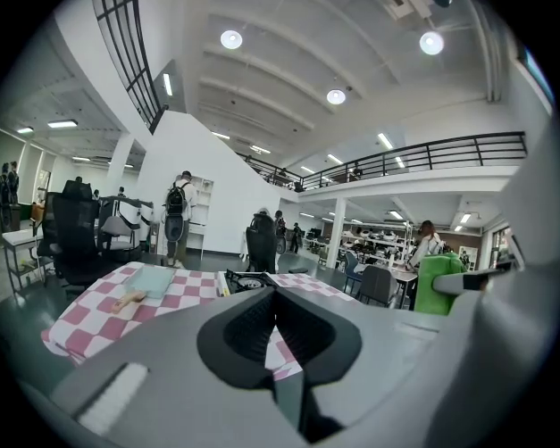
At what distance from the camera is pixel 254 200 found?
3.657 m

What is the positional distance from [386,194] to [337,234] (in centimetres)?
181.3

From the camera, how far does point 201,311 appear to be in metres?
0.061

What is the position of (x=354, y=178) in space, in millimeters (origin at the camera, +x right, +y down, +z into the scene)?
(2570, -1587, 4191)

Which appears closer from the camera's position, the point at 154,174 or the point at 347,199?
the point at 154,174

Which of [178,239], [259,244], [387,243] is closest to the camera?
[259,244]

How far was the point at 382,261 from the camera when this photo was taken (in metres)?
2.913

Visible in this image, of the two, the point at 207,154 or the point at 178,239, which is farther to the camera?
the point at 207,154

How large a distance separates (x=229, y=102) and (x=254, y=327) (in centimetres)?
669.4

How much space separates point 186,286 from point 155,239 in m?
2.717

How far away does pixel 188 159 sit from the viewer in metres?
2.691

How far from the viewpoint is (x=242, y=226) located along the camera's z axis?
3501 millimetres

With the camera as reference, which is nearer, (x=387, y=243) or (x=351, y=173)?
(x=387, y=243)

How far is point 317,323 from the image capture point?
0.206 ft

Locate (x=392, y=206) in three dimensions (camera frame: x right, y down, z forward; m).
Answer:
(3.868, -0.592, 3.838)

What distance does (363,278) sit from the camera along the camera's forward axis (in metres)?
1.457

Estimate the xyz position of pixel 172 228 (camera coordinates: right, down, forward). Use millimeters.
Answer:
(-1831, 87, 1922)

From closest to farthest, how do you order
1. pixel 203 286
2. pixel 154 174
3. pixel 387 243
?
pixel 203 286, pixel 154 174, pixel 387 243

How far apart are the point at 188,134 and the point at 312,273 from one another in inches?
190.96

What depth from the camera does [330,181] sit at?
15.943 feet

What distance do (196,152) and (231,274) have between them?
352.8cm

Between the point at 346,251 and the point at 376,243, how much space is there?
89.0 cm

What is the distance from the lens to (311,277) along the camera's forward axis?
92.6cm
